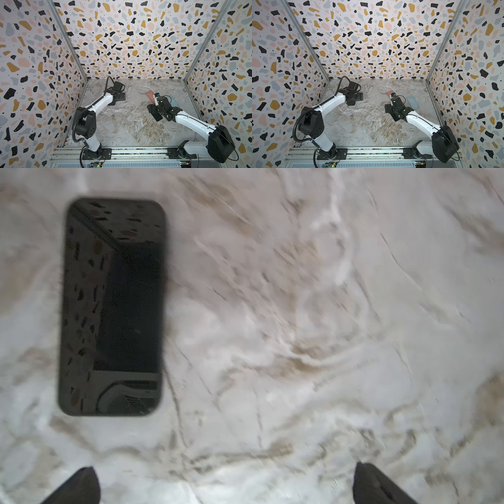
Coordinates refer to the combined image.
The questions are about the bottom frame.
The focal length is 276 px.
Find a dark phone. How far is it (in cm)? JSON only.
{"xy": [112, 305], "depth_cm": 20.8}
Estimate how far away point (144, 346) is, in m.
0.208
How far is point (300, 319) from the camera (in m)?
0.219
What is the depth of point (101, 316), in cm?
20.7
